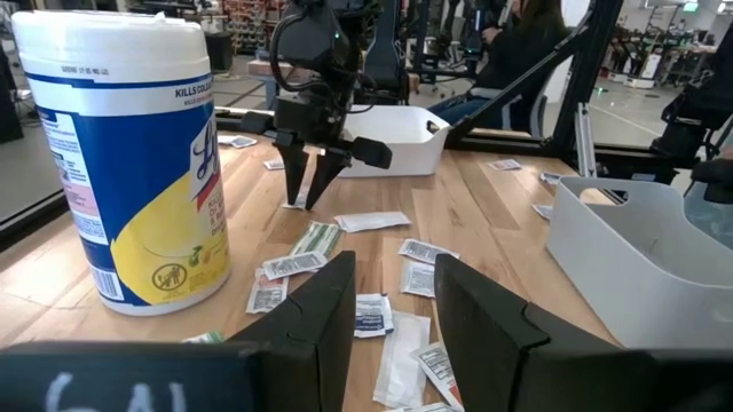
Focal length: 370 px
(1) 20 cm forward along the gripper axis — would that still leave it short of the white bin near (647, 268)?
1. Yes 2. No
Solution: 2. No
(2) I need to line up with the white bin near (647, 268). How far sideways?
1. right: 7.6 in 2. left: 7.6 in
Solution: 1. right: 7.6 in
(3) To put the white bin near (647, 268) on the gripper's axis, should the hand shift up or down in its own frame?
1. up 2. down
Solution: 2. down
